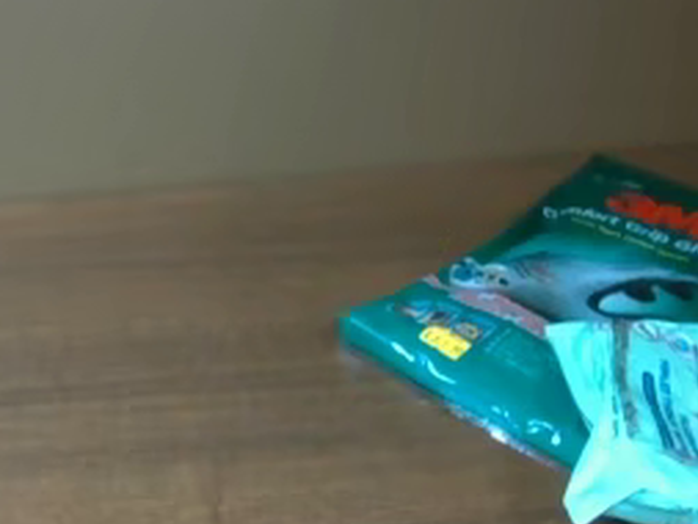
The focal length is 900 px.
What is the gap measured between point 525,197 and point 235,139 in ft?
0.640

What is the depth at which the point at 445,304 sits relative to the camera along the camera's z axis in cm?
45.6

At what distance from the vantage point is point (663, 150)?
2.332ft

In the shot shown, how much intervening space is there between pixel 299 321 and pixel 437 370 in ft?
0.283

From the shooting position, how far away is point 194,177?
2.034 feet

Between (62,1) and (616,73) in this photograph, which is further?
(616,73)

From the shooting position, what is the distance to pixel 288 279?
1.670 ft

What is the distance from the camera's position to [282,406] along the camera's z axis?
0.405 m

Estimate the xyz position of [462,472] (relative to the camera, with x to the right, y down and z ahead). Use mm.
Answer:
(43, 85, 375)

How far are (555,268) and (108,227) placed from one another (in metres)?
0.265

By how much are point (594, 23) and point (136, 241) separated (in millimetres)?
346

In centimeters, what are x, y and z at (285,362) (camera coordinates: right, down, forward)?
(-3.2, 4.9, 43.6)

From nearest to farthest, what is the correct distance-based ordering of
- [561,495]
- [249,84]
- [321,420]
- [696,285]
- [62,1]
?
[561,495] < [321,420] < [696,285] < [62,1] < [249,84]

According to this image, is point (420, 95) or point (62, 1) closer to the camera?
point (62, 1)

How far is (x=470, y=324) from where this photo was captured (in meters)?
0.441

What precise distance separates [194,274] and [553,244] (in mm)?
200

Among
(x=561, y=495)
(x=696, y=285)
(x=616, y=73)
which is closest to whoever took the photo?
(x=561, y=495)

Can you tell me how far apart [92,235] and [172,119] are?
101 millimetres

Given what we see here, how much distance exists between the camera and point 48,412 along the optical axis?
390 millimetres

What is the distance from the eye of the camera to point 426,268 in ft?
1.727

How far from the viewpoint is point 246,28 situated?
22.90 inches

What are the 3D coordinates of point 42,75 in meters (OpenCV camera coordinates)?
(-0.197, -0.121, 0.555)

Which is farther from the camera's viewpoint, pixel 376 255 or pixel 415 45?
pixel 415 45
